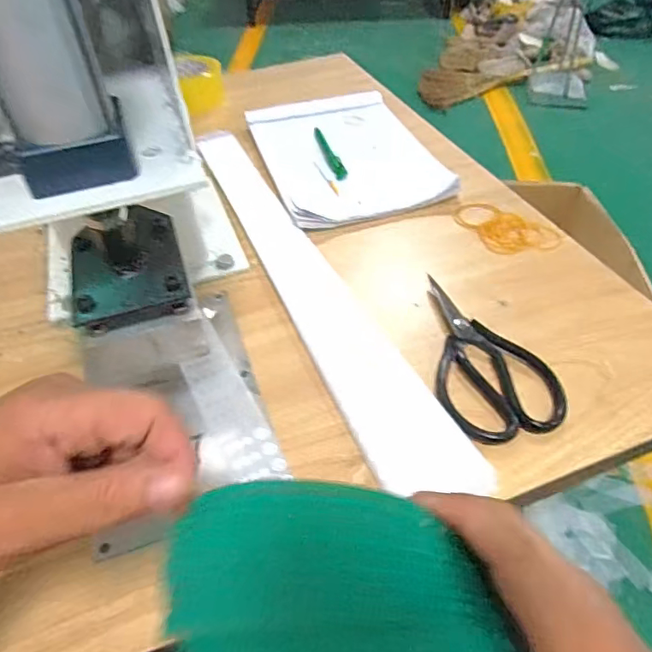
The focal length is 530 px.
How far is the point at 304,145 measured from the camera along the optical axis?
74.8cm

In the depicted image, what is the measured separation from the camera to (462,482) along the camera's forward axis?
0.378 meters

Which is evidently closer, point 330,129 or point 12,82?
point 12,82

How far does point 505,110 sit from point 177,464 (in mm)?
2738

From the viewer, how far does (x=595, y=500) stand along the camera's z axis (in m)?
1.184

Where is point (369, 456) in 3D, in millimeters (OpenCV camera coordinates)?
(33, 98, 396)

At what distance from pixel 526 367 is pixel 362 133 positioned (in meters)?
0.460

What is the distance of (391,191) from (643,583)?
0.950 meters

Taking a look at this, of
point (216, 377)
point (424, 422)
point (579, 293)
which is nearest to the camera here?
point (424, 422)

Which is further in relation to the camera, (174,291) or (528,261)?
(528,261)

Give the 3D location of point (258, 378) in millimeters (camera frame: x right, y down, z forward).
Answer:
(-59, 46, 464)

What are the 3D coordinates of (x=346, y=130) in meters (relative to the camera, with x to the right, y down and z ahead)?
(0.031, -0.287, 0.772)

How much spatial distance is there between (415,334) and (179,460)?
0.317m

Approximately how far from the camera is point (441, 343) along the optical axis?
1.561 feet

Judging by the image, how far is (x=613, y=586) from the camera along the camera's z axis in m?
1.032

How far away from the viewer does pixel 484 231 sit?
23.56 inches

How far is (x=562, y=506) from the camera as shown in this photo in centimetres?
119.1

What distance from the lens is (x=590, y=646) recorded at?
179 mm

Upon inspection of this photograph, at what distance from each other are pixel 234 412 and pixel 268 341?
81 mm

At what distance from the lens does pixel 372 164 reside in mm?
701

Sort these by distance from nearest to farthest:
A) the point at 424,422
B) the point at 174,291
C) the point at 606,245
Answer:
1. the point at 174,291
2. the point at 424,422
3. the point at 606,245

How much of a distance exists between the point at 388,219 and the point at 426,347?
203 mm

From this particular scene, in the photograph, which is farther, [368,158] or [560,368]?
[368,158]
